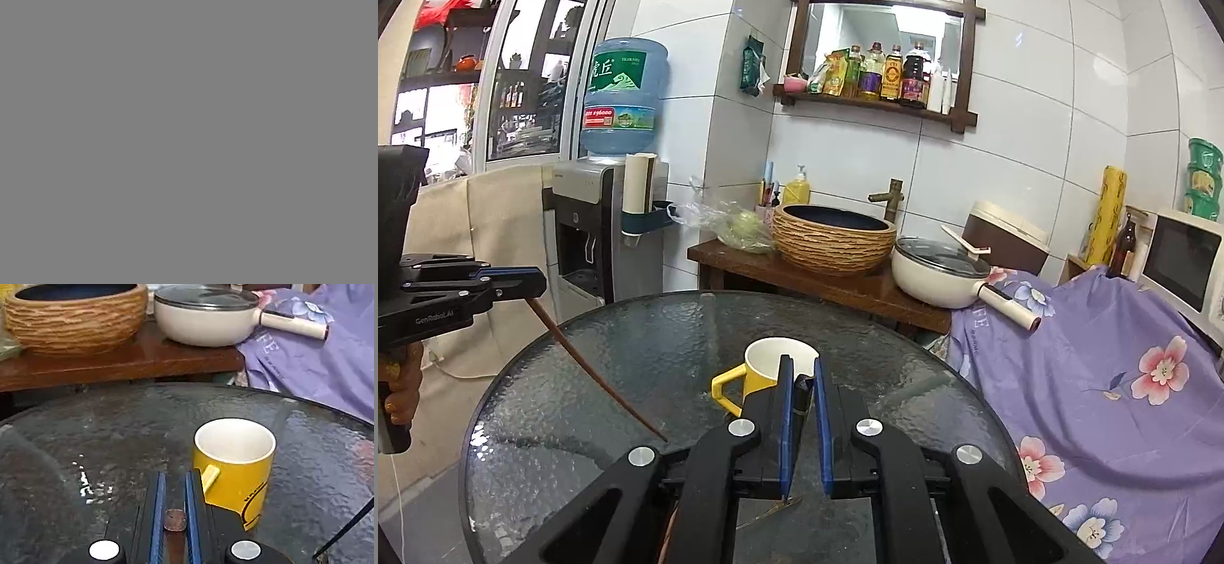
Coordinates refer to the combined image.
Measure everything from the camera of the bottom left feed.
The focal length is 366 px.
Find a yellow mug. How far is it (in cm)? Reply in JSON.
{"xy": [233, 468], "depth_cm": 33.4}
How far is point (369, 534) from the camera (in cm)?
36.5
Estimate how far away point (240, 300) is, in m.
0.90
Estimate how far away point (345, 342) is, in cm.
86.0
